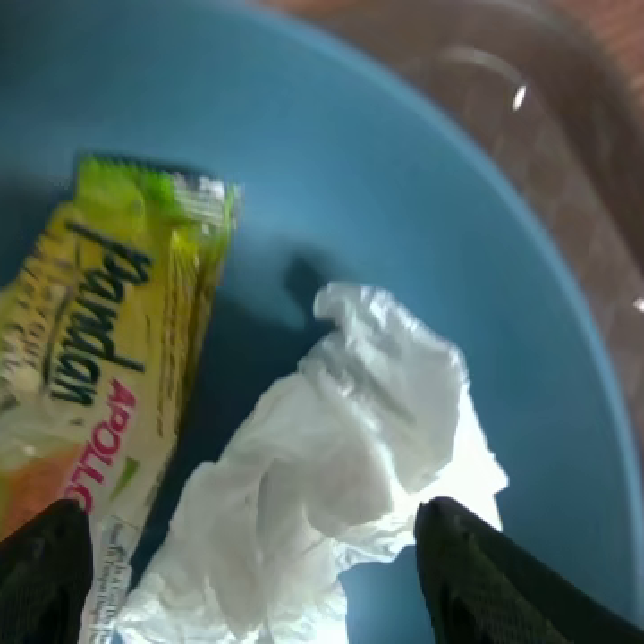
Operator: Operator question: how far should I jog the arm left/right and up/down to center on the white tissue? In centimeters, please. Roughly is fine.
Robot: right 2 cm, up 0 cm
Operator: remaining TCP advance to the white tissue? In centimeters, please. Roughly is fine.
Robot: 2 cm
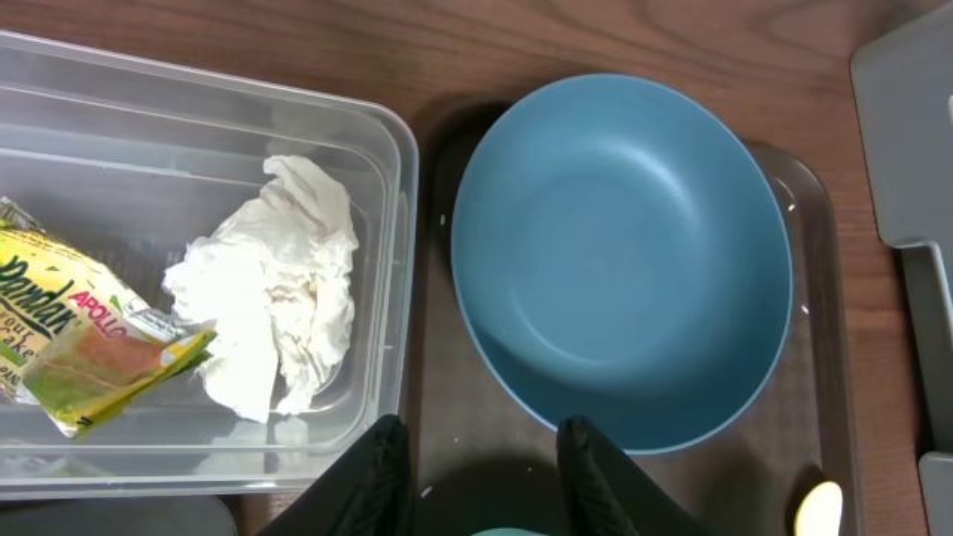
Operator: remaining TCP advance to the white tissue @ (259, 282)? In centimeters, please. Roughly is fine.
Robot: 11 cm
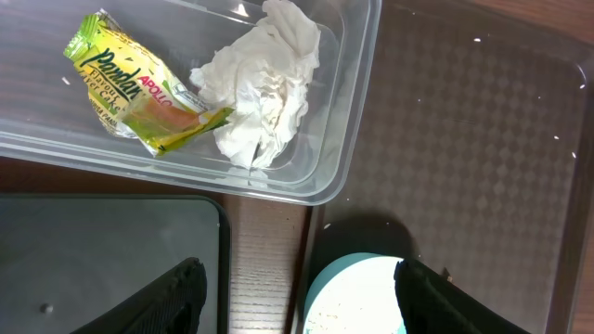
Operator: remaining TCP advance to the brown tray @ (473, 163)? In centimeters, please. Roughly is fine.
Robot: 20 cm
